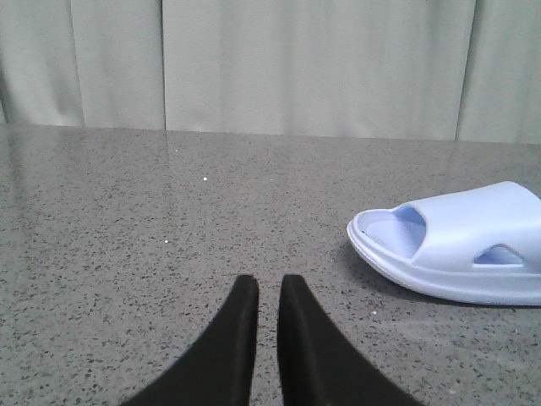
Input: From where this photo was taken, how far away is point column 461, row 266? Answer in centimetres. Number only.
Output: 25.9
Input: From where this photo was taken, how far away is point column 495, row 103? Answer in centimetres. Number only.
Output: 60.9
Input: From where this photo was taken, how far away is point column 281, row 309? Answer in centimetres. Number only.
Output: 10.2
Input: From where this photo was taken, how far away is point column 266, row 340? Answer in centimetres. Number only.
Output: 23.1
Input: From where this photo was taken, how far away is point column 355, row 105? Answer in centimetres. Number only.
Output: 61.5
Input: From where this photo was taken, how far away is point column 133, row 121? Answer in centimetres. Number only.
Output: 61.3
